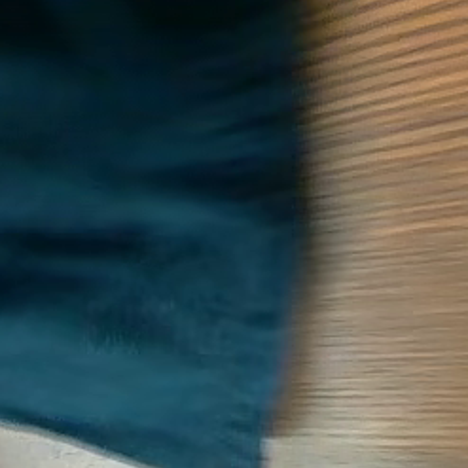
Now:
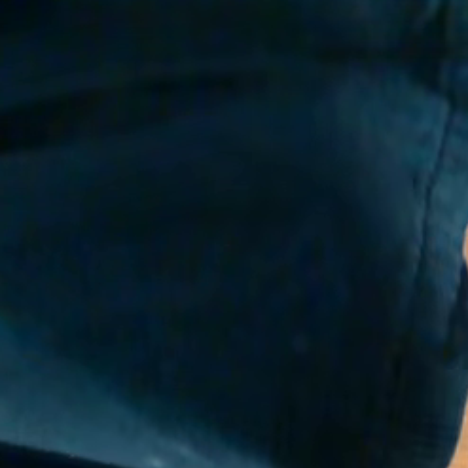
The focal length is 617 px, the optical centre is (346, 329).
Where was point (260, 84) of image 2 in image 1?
out of view
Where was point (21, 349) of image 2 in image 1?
out of view
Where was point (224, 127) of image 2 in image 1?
out of view
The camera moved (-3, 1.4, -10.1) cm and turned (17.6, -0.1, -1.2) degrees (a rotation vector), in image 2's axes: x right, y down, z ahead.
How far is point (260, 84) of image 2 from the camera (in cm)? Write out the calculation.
Match in image 1: out of view, so can't triangulate
Estimated depth ≈ 19.0 cm
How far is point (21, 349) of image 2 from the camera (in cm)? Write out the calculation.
Match in image 1: out of view, so can't triangulate
Estimated depth ≈ 24.3 cm
